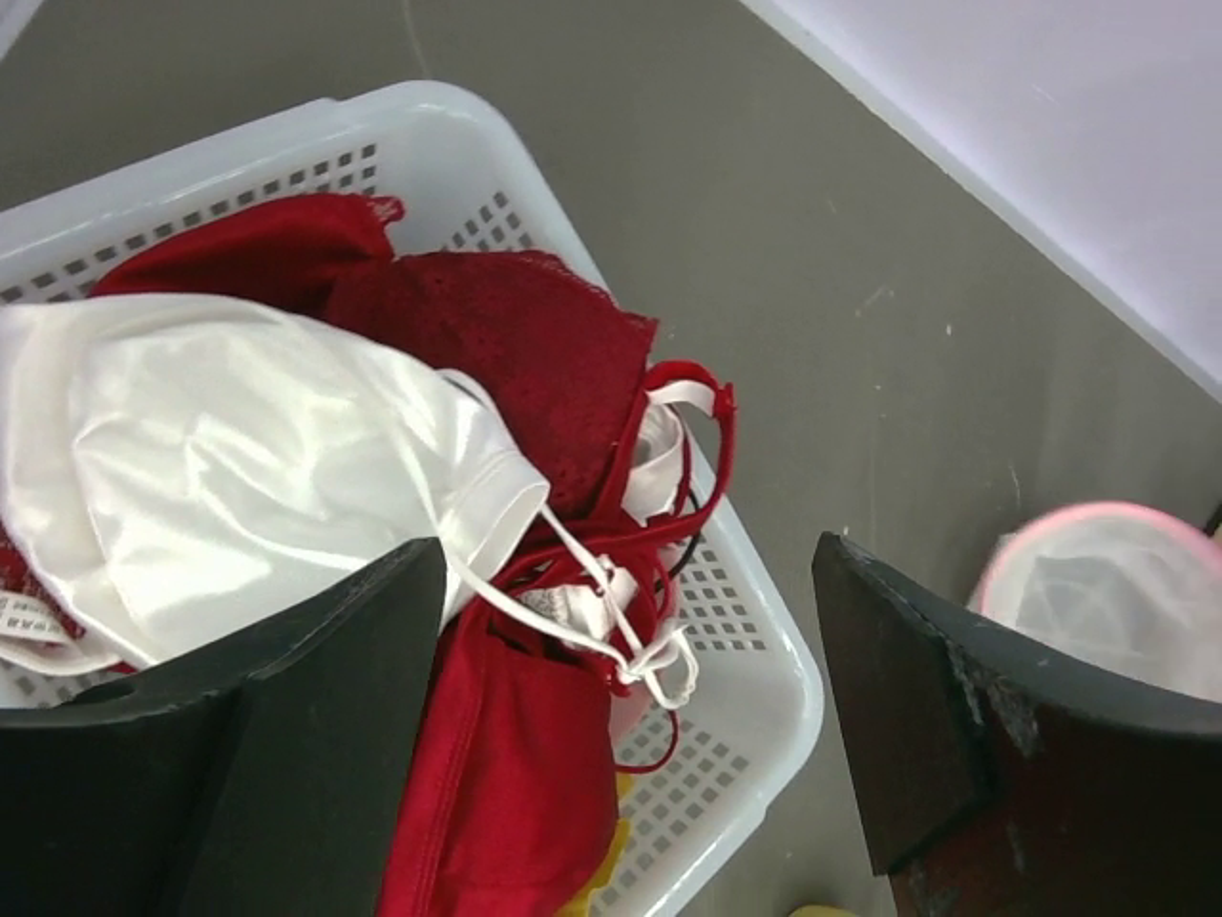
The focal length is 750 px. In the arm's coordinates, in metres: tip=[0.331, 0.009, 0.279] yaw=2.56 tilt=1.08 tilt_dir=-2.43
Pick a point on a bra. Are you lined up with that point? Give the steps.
Bra: pixel (210, 478)
Spot straight below the gripper: (469, 560)
Error right in the picture ≈ -0.080 m
Error up in the picture ≈ 0.025 m
Picture right, in the arm's axes = (cos(yaw), sin(yaw)) = (cos(2.56), sin(2.56)) = (-0.836, 0.549)
Picture up, in the arm's axes = (-sin(yaw), cos(yaw)) = (-0.549, -0.836)
Move = error right × picture right + error up × picture up = -0.080 × (-0.836, 0.549) + 0.025 × (-0.549, -0.836) = (0.053, -0.065) m
Target = tip + move = (0.331, 0.009) + (0.053, -0.065) = (0.384, -0.056) m
Length of the move = √(0.053² + (-0.065)²) = 0.084 m
Lined up (within 0.02 m)? 0.084 ≥ 0.02, so no
